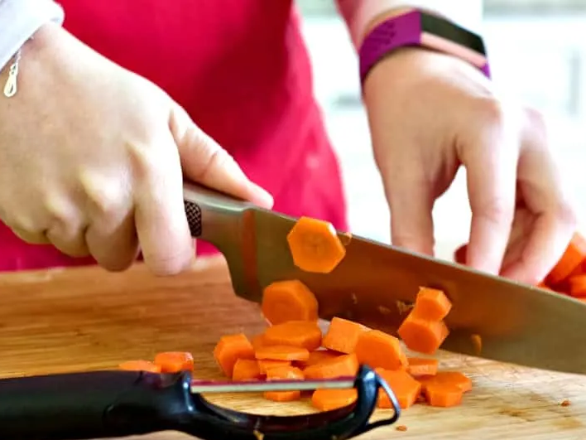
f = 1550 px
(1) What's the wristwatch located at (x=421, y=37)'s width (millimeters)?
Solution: 17
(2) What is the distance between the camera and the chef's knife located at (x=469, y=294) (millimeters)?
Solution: 625
